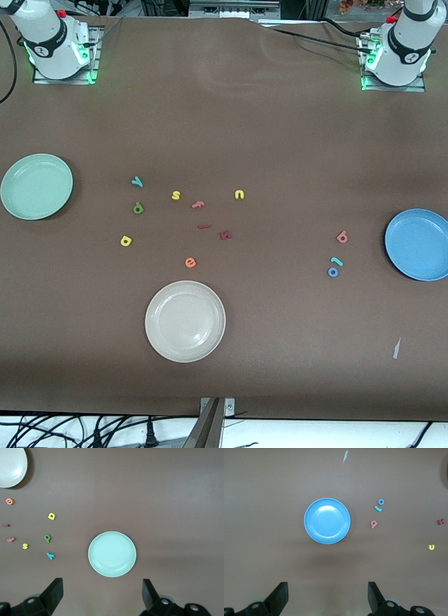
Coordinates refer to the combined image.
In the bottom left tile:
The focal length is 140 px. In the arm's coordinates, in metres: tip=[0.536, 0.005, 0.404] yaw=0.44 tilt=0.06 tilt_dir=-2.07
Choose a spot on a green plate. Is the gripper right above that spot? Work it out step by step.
Green plate: pixel (112, 554)
Going straight down, the gripper lands at: (114, 532)
Offset right in the picture: about -0.010 m
Offset up in the picture: about -0.097 m
Picture right, in the arm's axes = (cos(yaw), sin(yaw)) = (cos(0.44), sin(0.44)) = (0.905, 0.426)
Picture up, in the arm's axes = (-sin(yaw), cos(yaw)) = (-0.426, 0.905)
Move = offset right * picture right + offset up * picture up = -0.010 * (0.905, 0.426) + (-0.097) * (-0.426, 0.905) = (0.032, -0.092) m
New position = tip + move = (0.536, 0.005) + (0.032, -0.092) = (0.568, -0.087) m
Length of the move = sqrt(0.032^2 + (-0.092)^2) = 0.097 m
Lined up (within 0.02 m)? 0.097 >= 0.02, so no
